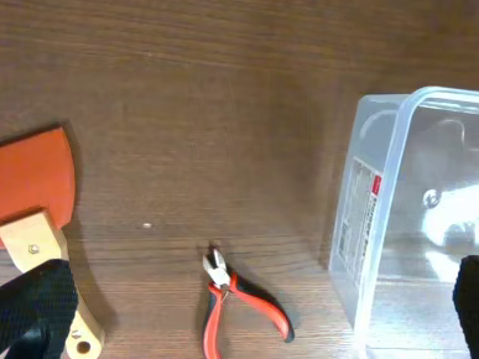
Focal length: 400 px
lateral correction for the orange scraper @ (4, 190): left
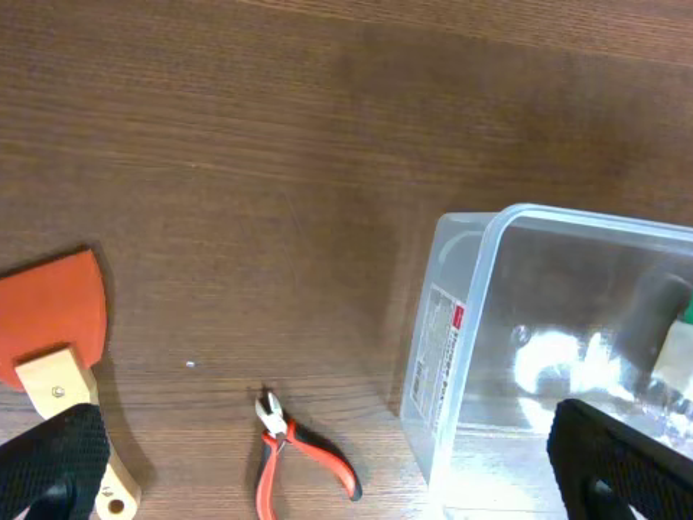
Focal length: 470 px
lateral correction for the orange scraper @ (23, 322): left
